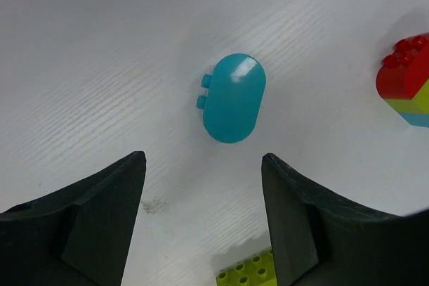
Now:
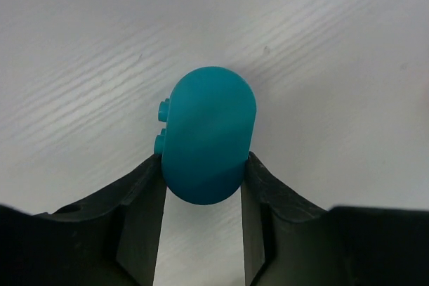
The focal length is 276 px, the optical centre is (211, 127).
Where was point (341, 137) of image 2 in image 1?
[307, 122]
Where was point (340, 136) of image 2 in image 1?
[307, 122]
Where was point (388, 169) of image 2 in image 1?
[344, 141]
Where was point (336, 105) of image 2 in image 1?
[301, 99]
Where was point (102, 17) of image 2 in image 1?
[128, 55]
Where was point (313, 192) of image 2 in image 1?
[293, 165]
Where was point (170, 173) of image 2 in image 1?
moved
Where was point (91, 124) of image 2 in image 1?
[127, 132]
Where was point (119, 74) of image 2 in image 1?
[144, 94]
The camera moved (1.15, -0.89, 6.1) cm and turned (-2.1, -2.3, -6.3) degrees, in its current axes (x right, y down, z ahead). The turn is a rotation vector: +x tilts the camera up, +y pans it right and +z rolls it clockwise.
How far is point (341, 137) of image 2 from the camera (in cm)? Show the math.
Same point in image 1: (307, 122)
Lens distortion: small
Corrected for the turn = (307, 122) rotated by (2.1, 2.3, 6.3) degrees = (320, 123)
Shift in x = 320 - 341 = -21 px
Pixels from centre = 320 - 211 = 109 px
Depth = (focal length * move right - pixels from centre * move ahead) / shift = (276 * 1.15 - 109 * 6.1) / (-21) = (317.4 - 664.9) / (-21) = -347.5 / (-21) = 16.5 cm
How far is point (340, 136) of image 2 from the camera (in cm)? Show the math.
Same point in image 1: (307, 122)
Lens distortion: small
Corrected for the turn = (307, 122) rotated by (2.1, 2.3, 6.3) degrees = (320, 123)
Shift in x = 320 - 340 = -20 px
Pixels from centre = 320 - 211 = 109 px
Depth = (focal length * move right - pixels from centre * move ahead) / shift = (276 * 1.15 - 109 * 6.1) / (-20) = (317.4 - 664.9) / (-20) = -347.5 / (-20) = 17.4 cm
